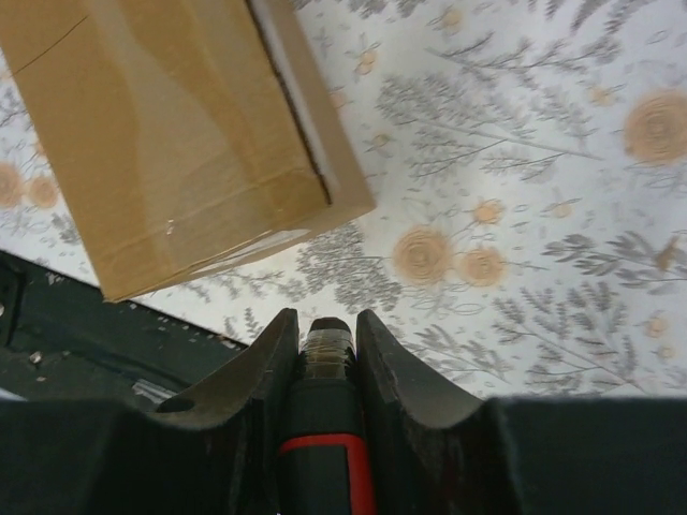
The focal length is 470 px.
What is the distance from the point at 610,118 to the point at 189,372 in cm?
36.0

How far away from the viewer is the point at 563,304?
323 mm

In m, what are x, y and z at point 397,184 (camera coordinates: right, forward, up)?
(0.038, 0.334, 0.052)

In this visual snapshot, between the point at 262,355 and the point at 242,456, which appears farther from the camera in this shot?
the point at 262,355

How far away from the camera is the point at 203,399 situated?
0.077 metres

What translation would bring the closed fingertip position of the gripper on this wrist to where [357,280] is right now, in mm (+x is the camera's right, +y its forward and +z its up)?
(15, 197, 3)

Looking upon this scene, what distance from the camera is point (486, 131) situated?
320 mm

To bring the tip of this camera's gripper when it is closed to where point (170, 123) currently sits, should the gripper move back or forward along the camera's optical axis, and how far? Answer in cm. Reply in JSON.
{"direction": "forward", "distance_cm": 3.9}

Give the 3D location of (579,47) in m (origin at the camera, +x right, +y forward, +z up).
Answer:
(0.153, 0.305, 0.136)

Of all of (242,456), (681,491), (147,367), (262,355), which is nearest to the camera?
(681,491)

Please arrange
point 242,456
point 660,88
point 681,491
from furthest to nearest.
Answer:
1. point 660,88
2. point 242,456
3. point 681,491

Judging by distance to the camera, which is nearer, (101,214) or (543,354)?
(101,214)

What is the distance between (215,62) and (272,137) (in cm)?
3.8

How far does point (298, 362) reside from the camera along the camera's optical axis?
11.9 centimetres

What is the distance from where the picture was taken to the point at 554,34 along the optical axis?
1.008 feet

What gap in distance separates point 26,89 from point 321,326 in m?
0.170

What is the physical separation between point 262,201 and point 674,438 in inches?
6.53

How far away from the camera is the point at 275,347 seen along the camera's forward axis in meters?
0.107

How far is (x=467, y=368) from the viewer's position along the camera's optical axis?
0.339 metres

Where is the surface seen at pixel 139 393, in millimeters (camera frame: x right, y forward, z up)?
(-172, 382, -114)

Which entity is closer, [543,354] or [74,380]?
[543,354]

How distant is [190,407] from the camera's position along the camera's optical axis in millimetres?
72

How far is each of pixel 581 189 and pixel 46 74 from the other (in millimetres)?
312

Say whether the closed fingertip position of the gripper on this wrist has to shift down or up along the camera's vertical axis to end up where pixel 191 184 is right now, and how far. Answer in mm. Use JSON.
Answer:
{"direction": "up", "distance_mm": 50}

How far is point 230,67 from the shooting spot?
0.182 meters

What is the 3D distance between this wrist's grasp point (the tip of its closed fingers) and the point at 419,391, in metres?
0.069

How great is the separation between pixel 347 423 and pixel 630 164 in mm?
299
